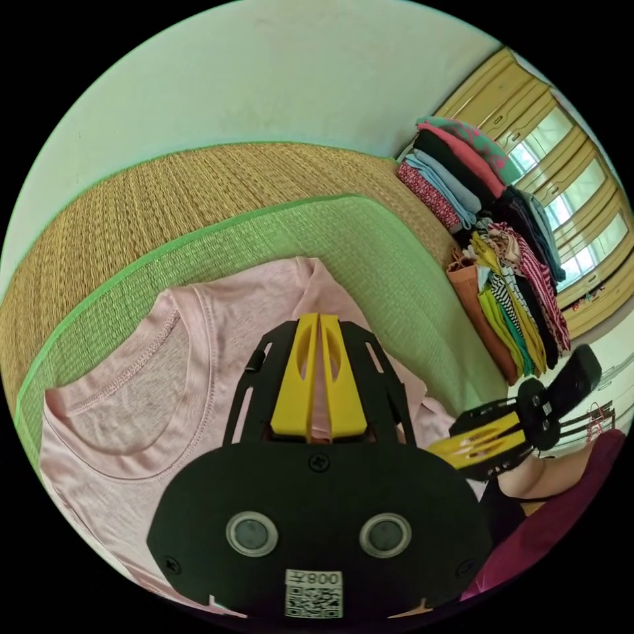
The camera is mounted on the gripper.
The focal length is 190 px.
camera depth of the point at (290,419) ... 2.6in
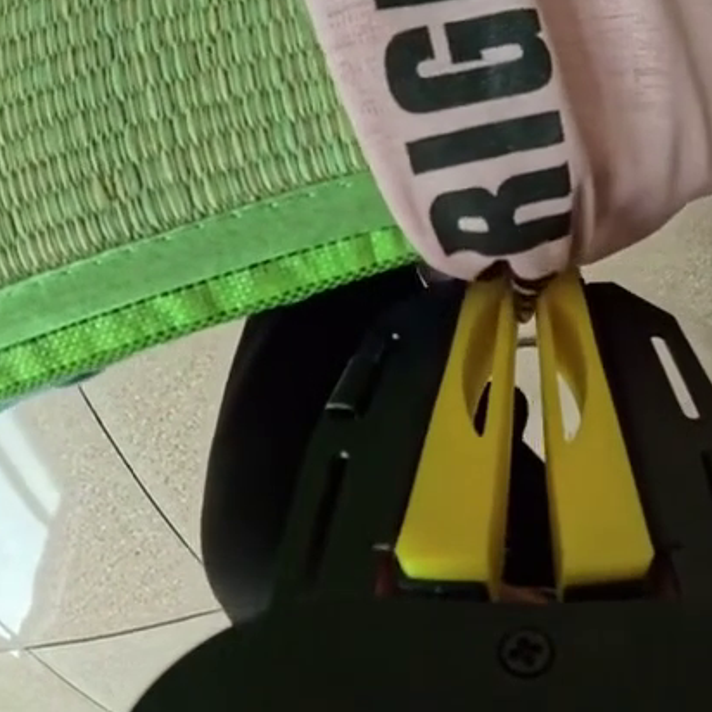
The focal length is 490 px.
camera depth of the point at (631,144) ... 5.6in
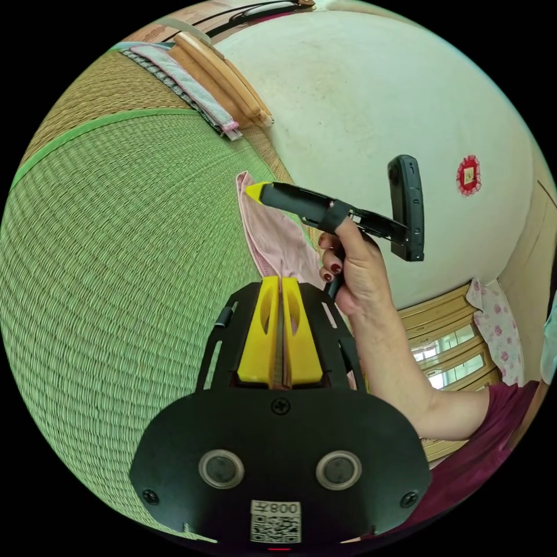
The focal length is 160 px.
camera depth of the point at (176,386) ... 4.6in
